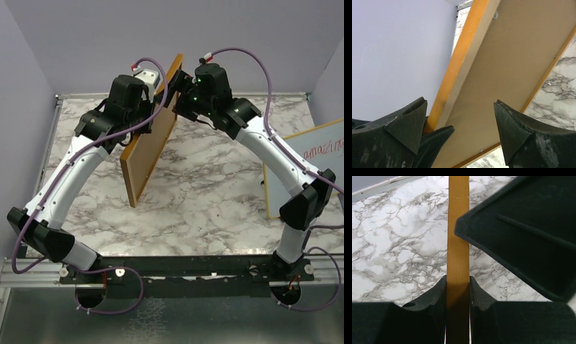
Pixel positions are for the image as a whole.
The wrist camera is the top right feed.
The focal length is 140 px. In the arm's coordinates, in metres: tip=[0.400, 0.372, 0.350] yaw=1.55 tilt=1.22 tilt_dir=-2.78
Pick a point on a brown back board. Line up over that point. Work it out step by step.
Brown back board: at (509, 70)
Spot straight below the gripper: (550, 106)
Error right in the picture ≈ 0.000 m
Error up in the picture ≈ 0.060 m
Picture right, in the arm's axes = (cos(yaw), sin(yaw)) = (cos(1.55), sin(1.55)) = (0.021, 1.000)
Picture up, in the arm's axes = (-sin(yaw), cos(yaw)) = (-1.000, 0.021)
Move = error right × picture right + error up × picture up = 0.000 × (0.021, 1.000) + 0.060 × (-1.000, 0.021) = (-0.060, 0.001) m
Goal = tip + move = (0.400, 0.372) + (-0.060, 0.001) = (0.340, 0.373) m
Distance to move = √((-0.060)² + 0.001²) = 0.060 m
Lined up to begin with (within 0.02 m)? 0.060 ≥ 0.02, so no
